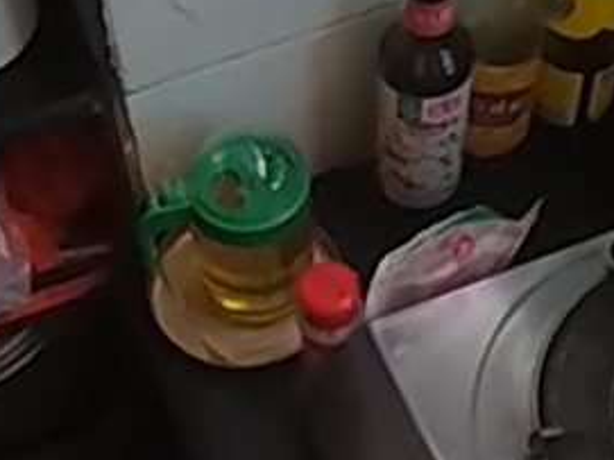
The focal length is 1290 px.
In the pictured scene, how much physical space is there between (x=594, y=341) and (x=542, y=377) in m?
0.046

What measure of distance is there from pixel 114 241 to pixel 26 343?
0.203m

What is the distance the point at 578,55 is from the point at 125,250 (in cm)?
38.5

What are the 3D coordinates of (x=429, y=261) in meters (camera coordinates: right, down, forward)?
(0.077, 0.020, 0.828)

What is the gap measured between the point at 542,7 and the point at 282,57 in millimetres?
187

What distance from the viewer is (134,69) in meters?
0.871

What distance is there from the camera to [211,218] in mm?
884

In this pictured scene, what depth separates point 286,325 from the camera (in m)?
0.958

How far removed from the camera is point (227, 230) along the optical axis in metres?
0.883

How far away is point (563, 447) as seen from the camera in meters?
0.774

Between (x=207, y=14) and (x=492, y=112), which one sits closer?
(x=207, y=14)

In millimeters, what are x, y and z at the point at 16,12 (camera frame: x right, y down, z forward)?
(-200, -150, 874)

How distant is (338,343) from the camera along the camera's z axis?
853 mm

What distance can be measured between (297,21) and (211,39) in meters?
0.062

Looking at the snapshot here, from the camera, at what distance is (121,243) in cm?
104.8

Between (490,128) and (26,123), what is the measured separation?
34.3 centimetres

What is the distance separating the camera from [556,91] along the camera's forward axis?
3.173 ft

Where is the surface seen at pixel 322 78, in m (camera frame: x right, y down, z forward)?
(0.011, -0.111, 0.942)

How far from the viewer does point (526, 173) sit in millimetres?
1011
